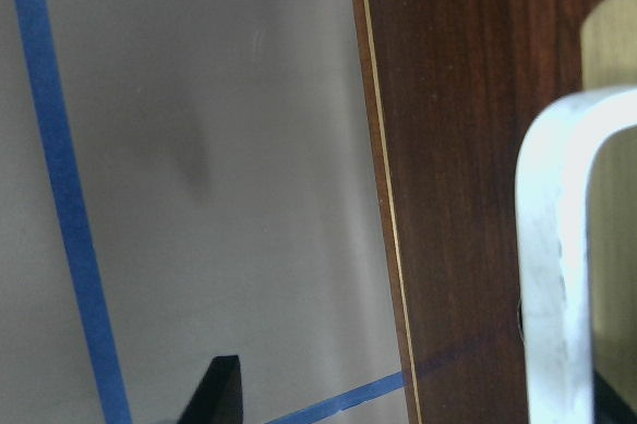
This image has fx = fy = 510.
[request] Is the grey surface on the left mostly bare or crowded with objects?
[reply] Mostly bare
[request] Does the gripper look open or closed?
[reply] Open
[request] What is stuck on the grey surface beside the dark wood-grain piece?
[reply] Strips of blue tape are stuck on the grey surface.
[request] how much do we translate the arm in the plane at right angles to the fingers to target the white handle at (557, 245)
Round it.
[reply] Roughly 3 cm right and 5 cm up.
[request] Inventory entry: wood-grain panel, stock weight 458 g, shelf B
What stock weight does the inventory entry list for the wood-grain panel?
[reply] 458 g
